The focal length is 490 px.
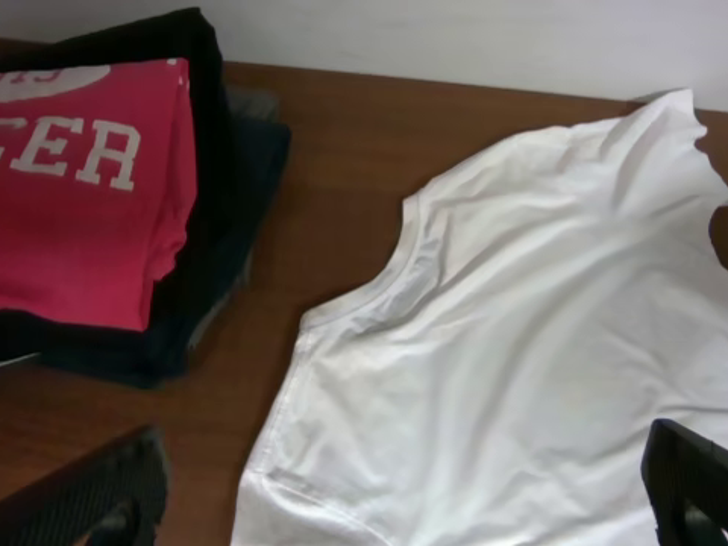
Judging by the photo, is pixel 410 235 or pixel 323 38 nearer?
pixel 410 235

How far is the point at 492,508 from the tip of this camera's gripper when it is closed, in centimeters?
33.2

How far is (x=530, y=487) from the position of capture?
380mm

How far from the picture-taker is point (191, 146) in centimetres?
41.7

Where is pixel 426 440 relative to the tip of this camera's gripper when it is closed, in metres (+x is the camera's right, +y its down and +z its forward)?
(0.044, 0.103, 0.303)

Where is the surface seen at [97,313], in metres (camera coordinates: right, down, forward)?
(-0.193, 0.029, 0.378)

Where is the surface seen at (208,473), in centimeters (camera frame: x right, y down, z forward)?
(-12.0, 15.7, 39.6)

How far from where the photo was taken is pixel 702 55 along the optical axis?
0.469 metres

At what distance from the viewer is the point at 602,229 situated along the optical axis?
1.542 ft

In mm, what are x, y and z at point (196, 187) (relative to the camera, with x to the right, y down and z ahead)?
(-135, -70, 415)

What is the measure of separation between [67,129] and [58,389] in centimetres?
20.8

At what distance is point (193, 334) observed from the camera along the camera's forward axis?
420mm

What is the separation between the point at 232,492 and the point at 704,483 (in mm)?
379

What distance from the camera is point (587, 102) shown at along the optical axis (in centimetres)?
53.6

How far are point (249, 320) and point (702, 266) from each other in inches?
17.13

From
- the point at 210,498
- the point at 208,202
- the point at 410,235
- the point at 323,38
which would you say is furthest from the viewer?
the point at 323,38

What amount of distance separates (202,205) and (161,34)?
0.540 feet

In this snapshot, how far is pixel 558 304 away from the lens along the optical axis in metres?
0.441

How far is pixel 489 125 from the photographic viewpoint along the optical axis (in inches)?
20.70

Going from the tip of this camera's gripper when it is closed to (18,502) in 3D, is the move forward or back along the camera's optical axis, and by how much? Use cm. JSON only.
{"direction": "back", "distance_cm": 2.6}

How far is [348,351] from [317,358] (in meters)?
0.026

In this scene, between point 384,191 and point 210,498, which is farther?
point 384,191

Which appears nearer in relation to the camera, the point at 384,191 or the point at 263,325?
the point at 263,325

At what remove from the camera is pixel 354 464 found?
0.393 meters

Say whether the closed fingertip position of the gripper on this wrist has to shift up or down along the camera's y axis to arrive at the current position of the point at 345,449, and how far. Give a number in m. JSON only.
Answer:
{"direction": "down", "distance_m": 0.108}

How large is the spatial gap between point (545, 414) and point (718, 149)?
0.365m

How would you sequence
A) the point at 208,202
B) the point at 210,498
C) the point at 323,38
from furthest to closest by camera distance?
the point at 323,38
the point at 208,202
the point at 210,498
